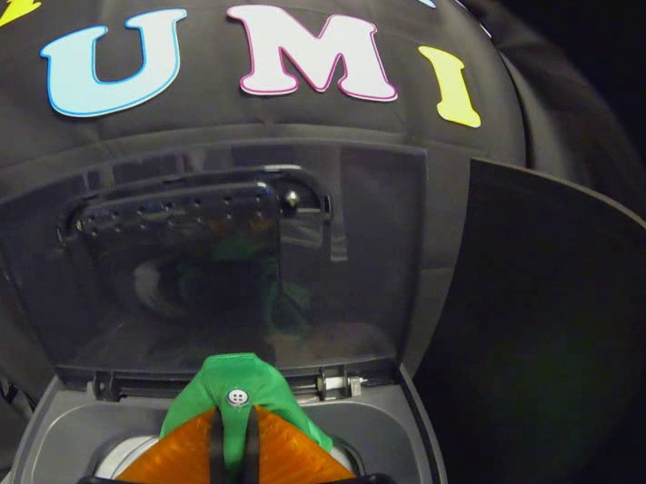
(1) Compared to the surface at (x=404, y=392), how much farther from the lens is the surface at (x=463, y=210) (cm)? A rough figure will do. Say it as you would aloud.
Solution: Fifty-three centimetres.
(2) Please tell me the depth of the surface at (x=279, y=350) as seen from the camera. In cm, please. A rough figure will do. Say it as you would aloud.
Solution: Twenty-three centimetres.
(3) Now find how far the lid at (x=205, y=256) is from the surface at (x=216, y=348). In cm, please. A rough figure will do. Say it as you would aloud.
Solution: Ten centimetres.
